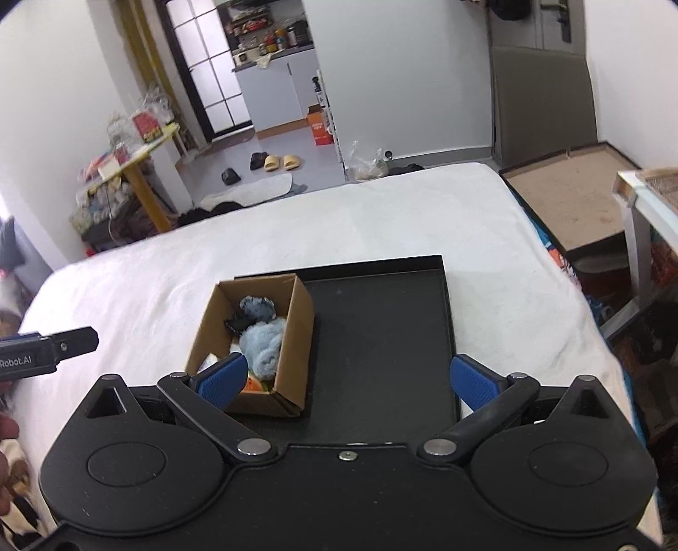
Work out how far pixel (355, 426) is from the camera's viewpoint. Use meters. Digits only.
0.39

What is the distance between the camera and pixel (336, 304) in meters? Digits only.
0.55

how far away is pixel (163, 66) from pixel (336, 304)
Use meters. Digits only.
3.42

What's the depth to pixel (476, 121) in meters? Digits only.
1.54

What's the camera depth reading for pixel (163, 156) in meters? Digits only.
1.64

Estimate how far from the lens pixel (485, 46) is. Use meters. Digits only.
1.20

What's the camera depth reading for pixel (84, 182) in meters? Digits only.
0.97

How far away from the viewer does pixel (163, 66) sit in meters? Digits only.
2.30

